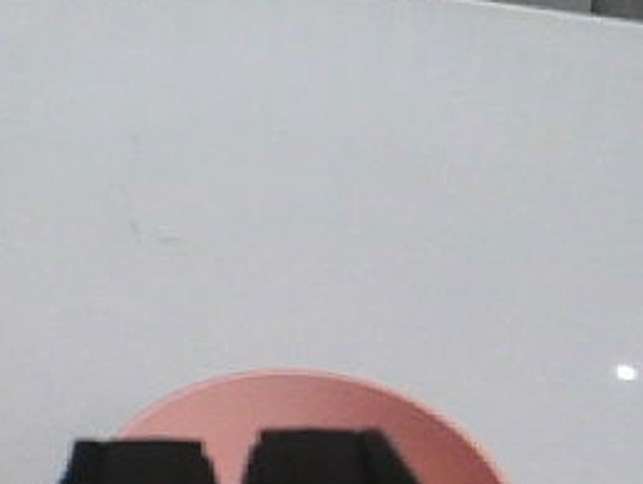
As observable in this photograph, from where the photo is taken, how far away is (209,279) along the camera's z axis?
0.579 m

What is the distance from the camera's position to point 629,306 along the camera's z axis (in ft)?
1.922

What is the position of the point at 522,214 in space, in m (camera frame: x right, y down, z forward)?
(0.104, -0.015, 0.652)

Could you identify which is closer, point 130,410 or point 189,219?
point 130,410

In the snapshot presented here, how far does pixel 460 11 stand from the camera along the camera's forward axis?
0.886 m

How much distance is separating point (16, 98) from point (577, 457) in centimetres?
40.4

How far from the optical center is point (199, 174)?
0.663 meters

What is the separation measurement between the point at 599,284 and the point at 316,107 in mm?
218

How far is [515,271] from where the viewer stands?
603 millimetres

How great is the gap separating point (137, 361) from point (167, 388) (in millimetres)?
22

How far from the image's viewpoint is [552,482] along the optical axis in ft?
1.578

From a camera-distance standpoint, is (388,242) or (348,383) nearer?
(348,383)

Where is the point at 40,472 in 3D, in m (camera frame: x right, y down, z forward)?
(-0.107, 0.088, 0.461)

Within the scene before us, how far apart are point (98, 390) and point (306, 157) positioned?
0.757 ft

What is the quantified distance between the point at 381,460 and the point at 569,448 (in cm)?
40.9

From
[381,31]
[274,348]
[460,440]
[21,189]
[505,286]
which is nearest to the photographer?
[460,440]

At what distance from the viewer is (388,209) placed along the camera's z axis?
64.4 centimetres

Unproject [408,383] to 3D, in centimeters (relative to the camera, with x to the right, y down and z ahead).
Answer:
(3.6, 5.9, 52.4)

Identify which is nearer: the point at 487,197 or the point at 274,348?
the point at 274,348

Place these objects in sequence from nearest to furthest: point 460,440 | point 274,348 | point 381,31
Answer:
point 460,440 → point 274,348 → point 381,31

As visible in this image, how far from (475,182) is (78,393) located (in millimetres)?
272

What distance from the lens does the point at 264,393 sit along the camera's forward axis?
427 mm

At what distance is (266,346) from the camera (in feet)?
1.765
